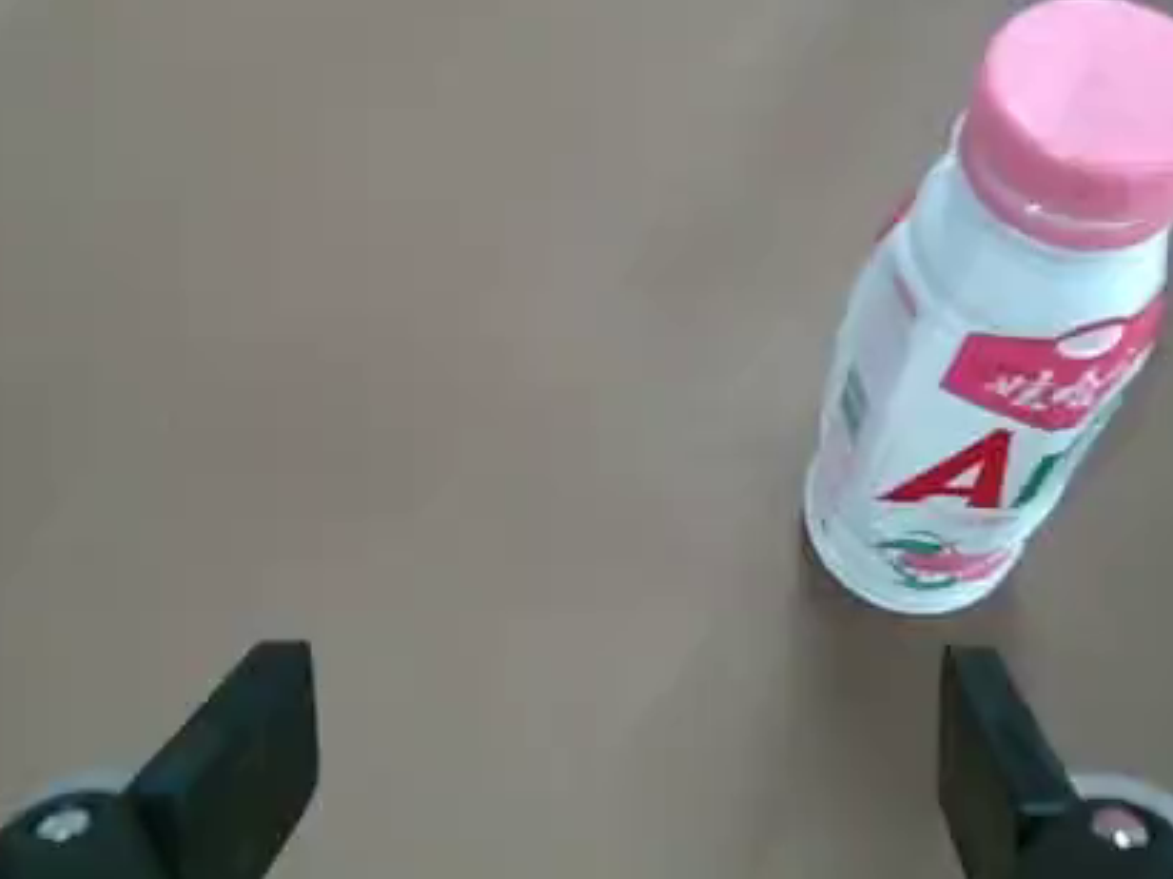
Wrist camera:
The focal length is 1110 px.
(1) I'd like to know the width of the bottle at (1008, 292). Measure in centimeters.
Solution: 5.8 cm.
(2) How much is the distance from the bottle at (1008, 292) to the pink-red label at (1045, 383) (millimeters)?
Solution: 24 mm.
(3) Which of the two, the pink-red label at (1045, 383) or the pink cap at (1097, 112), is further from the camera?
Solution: The pink-red label.
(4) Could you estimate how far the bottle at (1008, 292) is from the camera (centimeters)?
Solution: 19.8 cm.
